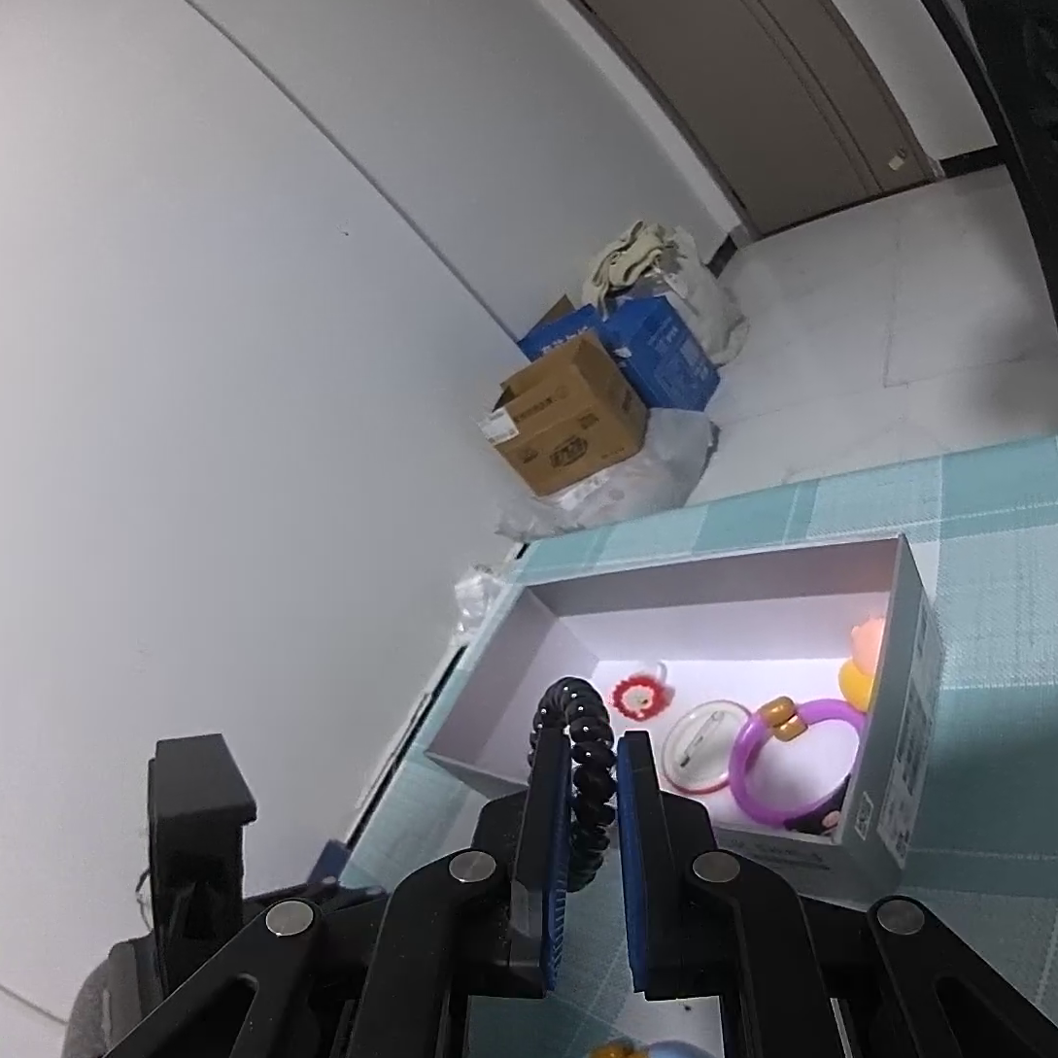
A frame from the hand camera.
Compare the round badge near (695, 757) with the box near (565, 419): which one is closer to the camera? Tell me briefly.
Going with the round badge.

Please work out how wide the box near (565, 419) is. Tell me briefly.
The box near (565, 419): about 29.2 centimeters.

